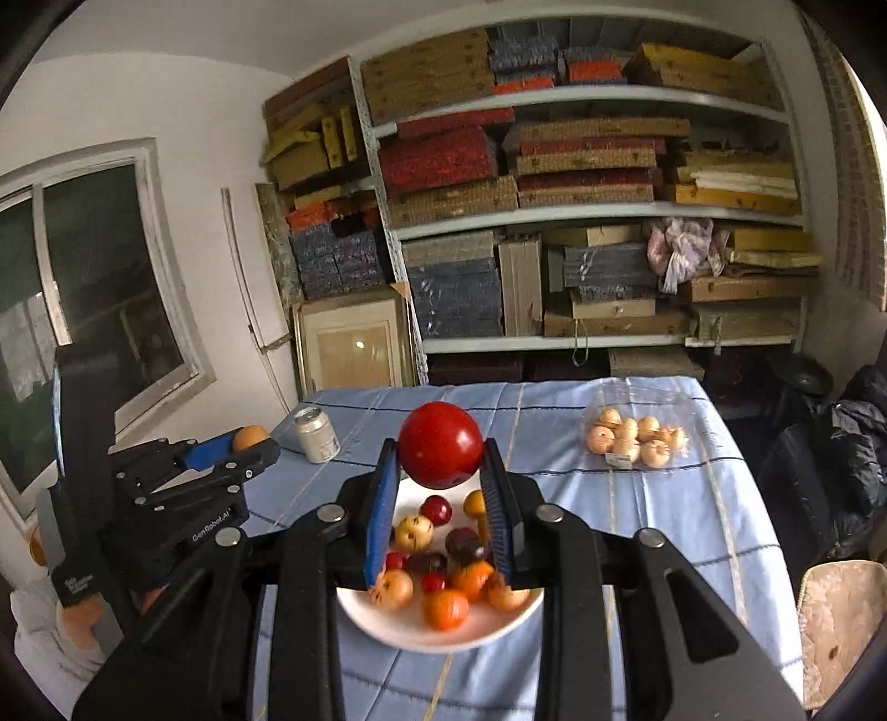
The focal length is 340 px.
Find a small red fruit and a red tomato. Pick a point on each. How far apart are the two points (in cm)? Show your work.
Small red fruit: pixel (436, 507), depth ≈ 38.9 cm
Red tomato: pixel (438, 441), depth ≈ 10.8 cm
Difference across the image ≈ 14.7 cm
Depth difference = 38.9 − 10.8 = 28.1 cm
Straight-line distance = √(difference across the image² + depth difference²) = √(14.7² + 28.1²) = 31.7 cm
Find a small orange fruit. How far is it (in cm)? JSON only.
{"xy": [444, 609], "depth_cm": 25.3}
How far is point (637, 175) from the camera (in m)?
0.975
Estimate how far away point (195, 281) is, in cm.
117.0
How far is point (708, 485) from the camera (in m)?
0.334
